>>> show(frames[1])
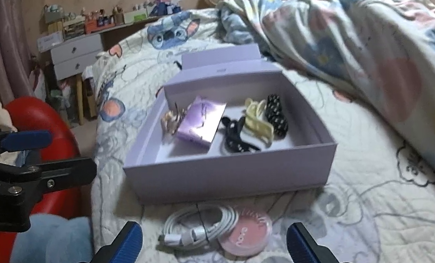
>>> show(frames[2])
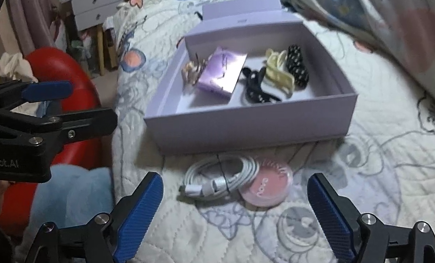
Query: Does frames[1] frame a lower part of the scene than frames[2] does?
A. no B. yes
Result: A. no
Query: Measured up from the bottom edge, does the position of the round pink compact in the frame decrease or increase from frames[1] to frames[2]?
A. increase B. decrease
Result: A. increase
